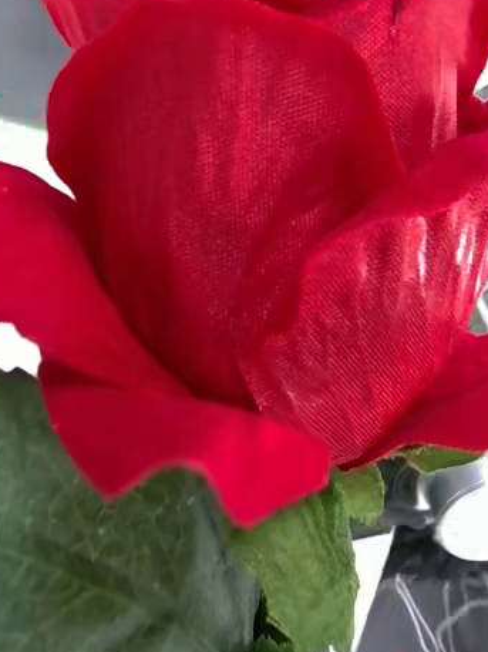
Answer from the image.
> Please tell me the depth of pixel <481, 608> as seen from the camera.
Pixel <481, 608> sits about 356.2 cm away.
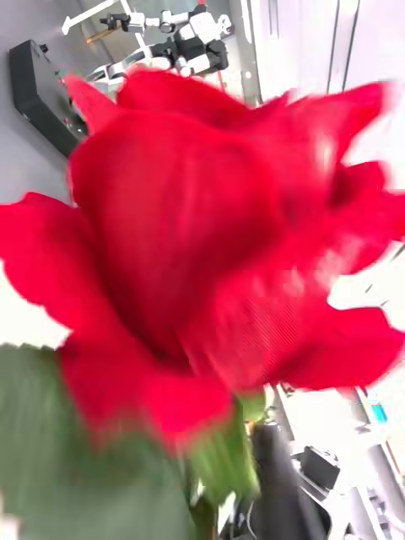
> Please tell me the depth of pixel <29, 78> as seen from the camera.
Pixel <29, 78> sits about 213.9 cm away.
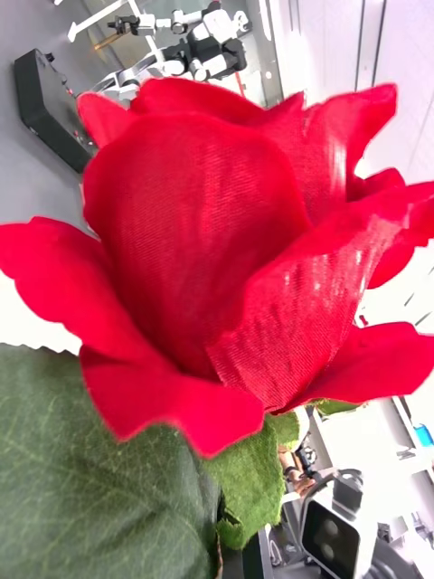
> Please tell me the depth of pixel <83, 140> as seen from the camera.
Pixel <83, 140> sits about 246.5 cm away.
